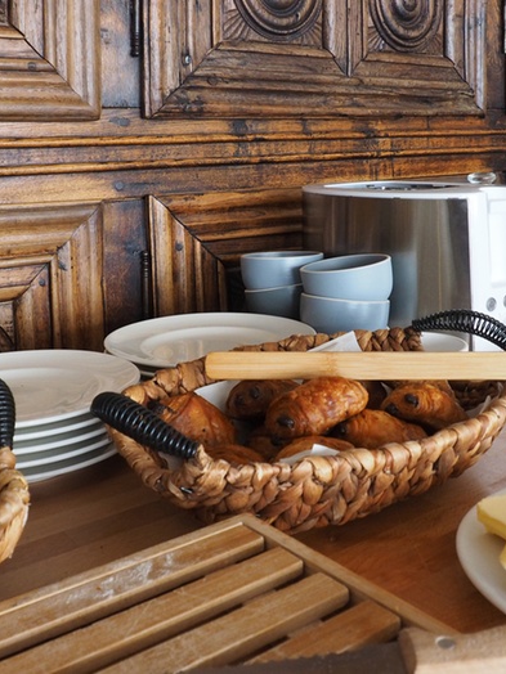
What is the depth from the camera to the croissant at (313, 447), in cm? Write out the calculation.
Edges: (274, 456), (352, 446)
True size across the view ≈ 6.6 cm
Size in pixels = sqrt((352 - 274)^2 + (456 - 446)^2) = 79 px
Focal length ≈ 860 px
Depth = focal length * true size / size in pixels = 860 * 6.6 / 79 = 71.8 cm
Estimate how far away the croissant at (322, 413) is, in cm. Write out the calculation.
Edges: (269, 435), (360, 382)
True size across the view ≈ 9.3 cm
Size in pixels = sqrt((360 - 269)^2 + (435 - 382)^2) = 105 px
Depth = focal length * true size / size in pixels = 860 * 9.3 / 105 = 76.2 cm
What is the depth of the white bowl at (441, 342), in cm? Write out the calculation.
Edges: (420, 341), (467, 342)
True size across the view ≈ 5.3 cm
Size in pixels = sqrt((467 - 420)^2 + (342 - 341)^2) = 47 px
Depth = focal length * true size / size in pixels = 860 * 5.3 / 47 = 97.0 cm
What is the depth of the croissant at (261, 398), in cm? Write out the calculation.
Edges: (232, 387), (298, 385)
True size across the view ≈ 6.3 cm
Size in pixels = sqrt((298 - 232)^2 + (387 - 385)^2) = 66 px
Depth = focal length * true size / size in pixels = 860 * 6.3 / 66 = 82.1 cm
